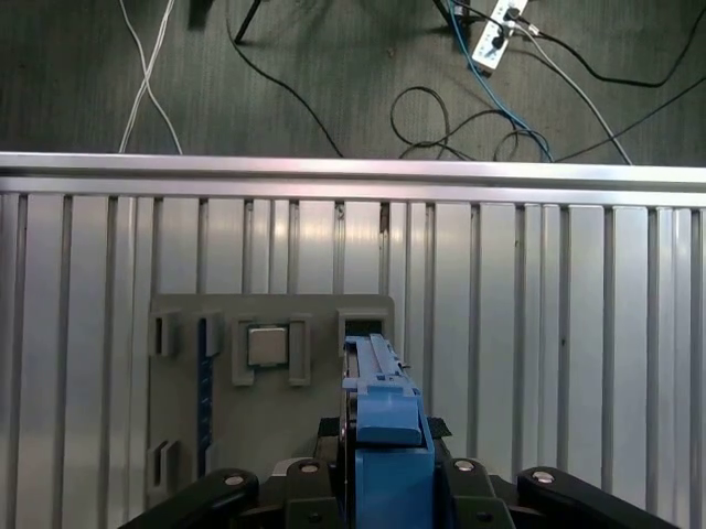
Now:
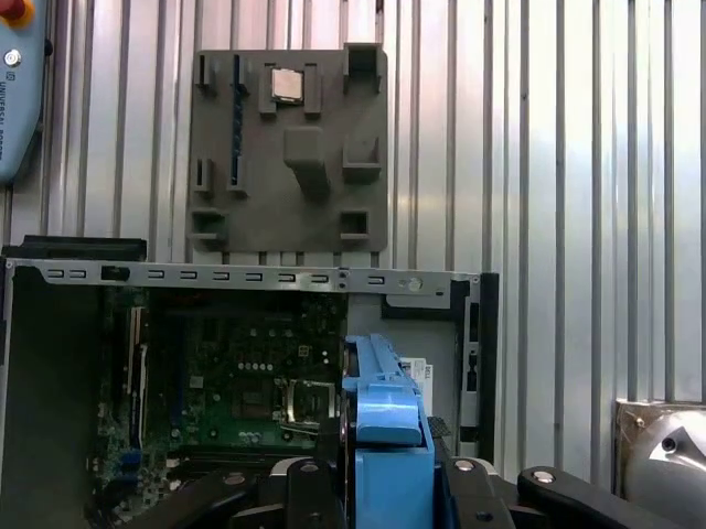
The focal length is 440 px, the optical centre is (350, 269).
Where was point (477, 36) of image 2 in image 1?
[505, 267]
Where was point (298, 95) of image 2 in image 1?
[281, 358]
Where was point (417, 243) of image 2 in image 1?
out of view
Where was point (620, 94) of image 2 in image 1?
[682, 336]
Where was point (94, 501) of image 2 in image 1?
out of view
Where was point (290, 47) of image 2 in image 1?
[272, 291]
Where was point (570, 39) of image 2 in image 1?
[621, 267]
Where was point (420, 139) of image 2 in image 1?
[436, 402]
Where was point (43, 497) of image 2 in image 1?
out of view
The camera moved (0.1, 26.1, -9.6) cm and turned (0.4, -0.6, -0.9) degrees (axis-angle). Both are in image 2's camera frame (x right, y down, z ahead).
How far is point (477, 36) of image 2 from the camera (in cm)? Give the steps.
Match in image 1: (505, 267)
Lens distortion: small
With the camera's turn undone = (505, 267) rotated by (-0.4, 0.6, 0.9) degrees = (510, 273)
Shift in y = 273 - 36 = 237 px
Pixels from centre = 273 - 269 = 4 px
Depth = (focal length · move down - pixels from centre · move ahead) / shift = (440 · 26.1 - 4 · (-9.6)) / 237 = (11484 - (-38.4)) / 237 = 11522.4 / 237 = 48.6 cm
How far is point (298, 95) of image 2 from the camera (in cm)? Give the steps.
Match in image 1: (281, 358)
Lens distortion: small
With the camera's turn undone = (281, 358) rotated by (-0.4, 0.6, 0.9) degrees = (284, 360)
Shift in y = 360 - 95 = 265 px
Pixels from centre = 360 - 269 = 91 px
Depth = (focal length · move down - pixels from centre · move ahead) / shift = (440 · 26.1 - 91 · (-9.6)) / 265 = (11484 - (-873.6)) / 265 = 12357.6 / 265 = 46.6 cm
